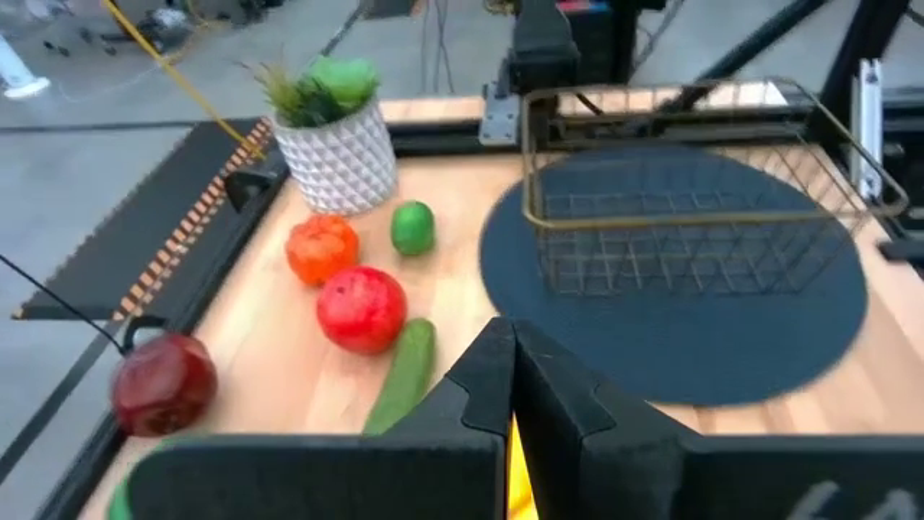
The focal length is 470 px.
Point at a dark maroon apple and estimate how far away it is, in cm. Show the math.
Pixel: (165, 384)
Endpoints: (141, 343), (183, 426)
Size in pixels = sqrt((183 - 141)**2 + (426 - 343)**2) = 93 px
True size ~ 7.9 cm
Distance from the camera = focal length * true size / size in pixels = 470 * 7.9 / 93 = 39.9 cm
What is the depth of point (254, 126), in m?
2.69
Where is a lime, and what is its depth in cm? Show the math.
Pixel: (412, 217)
Endpoints: (412, 201), (412, 254)
Size in pixels = 254 - 201 = 53 px
True size ~ 6.0 cm
Distance from the camera = focal length * true size / size in pixels = 470 * 6.0 / 53 = 53.2 cm
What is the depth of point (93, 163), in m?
2.59
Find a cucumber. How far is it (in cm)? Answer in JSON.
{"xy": [409, 376], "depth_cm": 38.7}
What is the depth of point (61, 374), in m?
1.57
